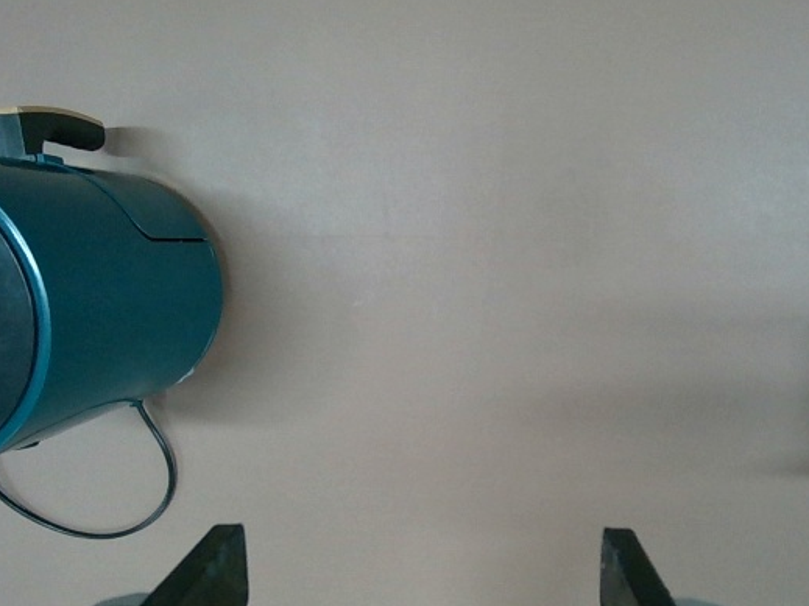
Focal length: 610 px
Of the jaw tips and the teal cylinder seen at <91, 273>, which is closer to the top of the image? the teal cylinder seen at <91, 273>
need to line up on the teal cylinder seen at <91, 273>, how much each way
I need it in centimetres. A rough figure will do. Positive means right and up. -24, +8
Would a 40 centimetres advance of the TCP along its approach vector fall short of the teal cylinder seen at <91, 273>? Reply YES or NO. NO
